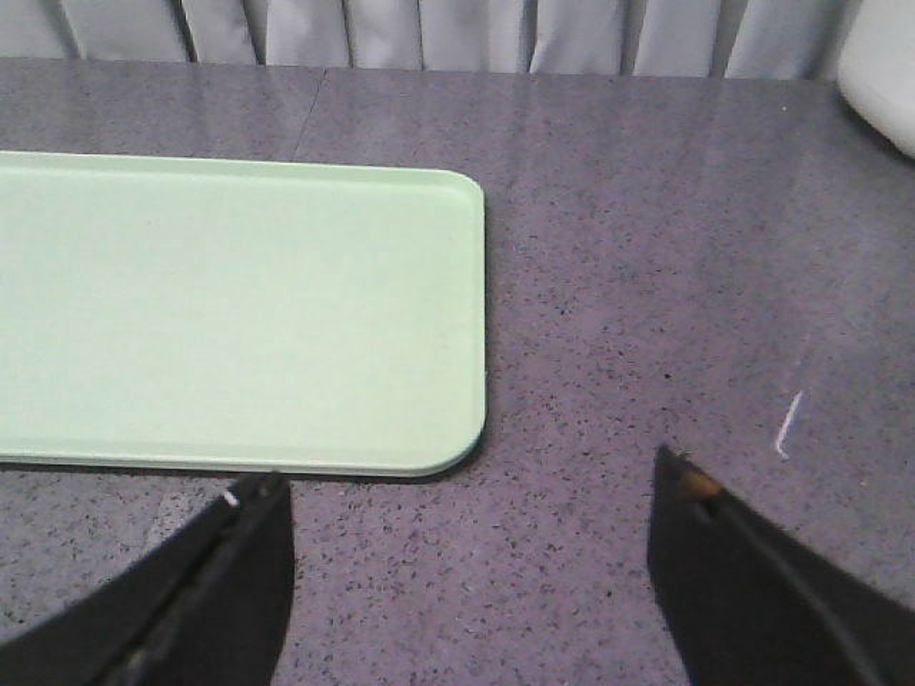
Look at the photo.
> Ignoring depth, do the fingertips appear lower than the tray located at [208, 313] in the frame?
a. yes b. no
a
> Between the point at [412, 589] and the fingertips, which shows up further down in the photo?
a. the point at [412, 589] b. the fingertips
a
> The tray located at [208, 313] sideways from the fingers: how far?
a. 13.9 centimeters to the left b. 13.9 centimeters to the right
a
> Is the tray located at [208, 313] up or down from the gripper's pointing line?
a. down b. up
a
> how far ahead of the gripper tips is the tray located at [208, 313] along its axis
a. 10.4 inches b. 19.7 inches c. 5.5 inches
a
